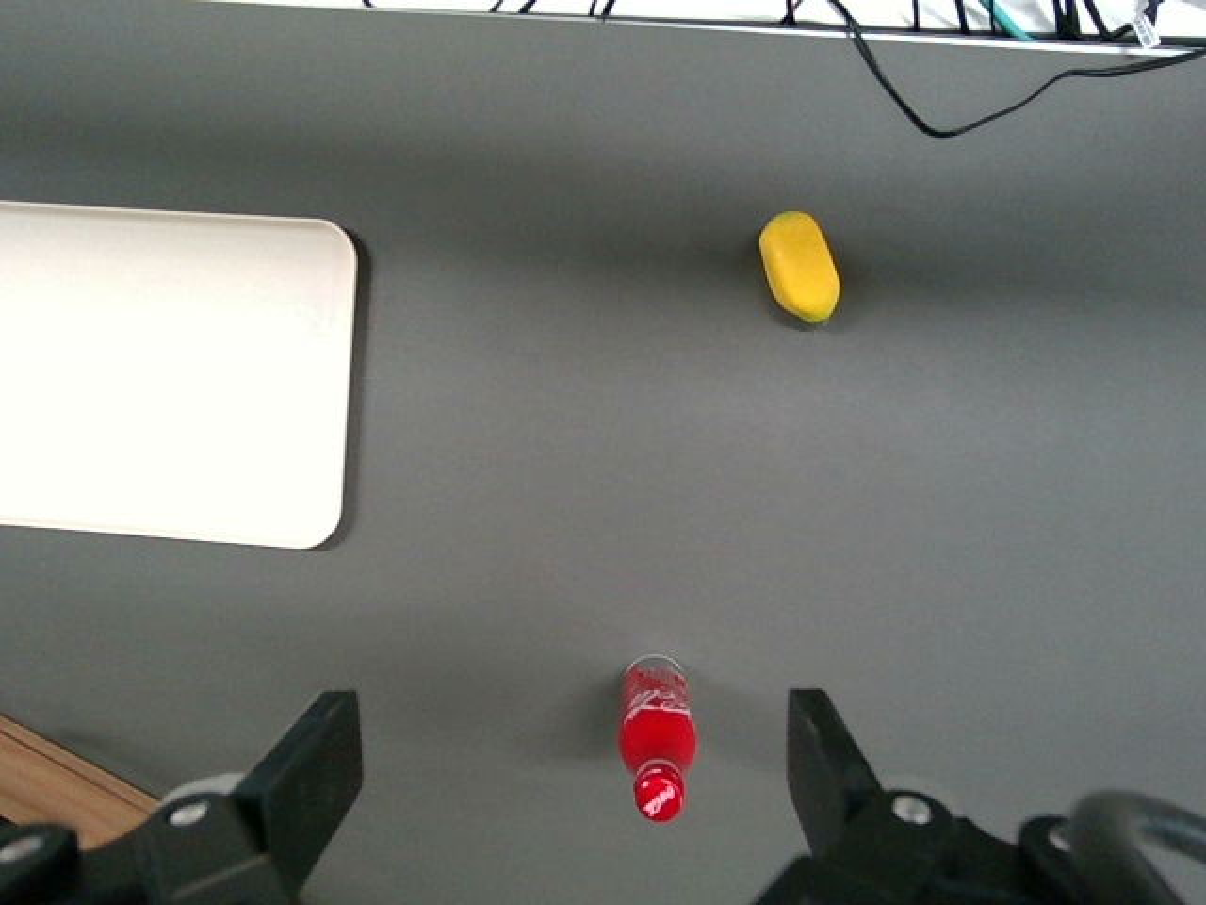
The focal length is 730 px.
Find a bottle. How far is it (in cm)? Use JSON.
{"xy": [654, 724], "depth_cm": 46.1}
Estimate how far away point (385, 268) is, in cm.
59.0
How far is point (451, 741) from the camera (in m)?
0.597
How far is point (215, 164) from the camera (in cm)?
59.1
